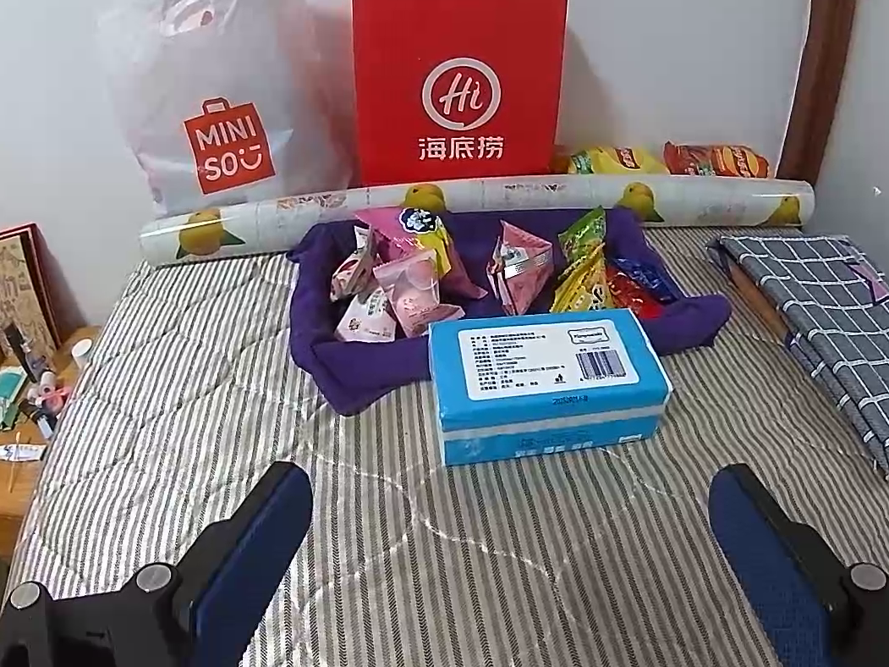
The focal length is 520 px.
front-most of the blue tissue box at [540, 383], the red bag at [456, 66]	the blue tissue box
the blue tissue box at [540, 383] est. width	9.9 cm
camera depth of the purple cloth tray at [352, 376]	37.5 cm
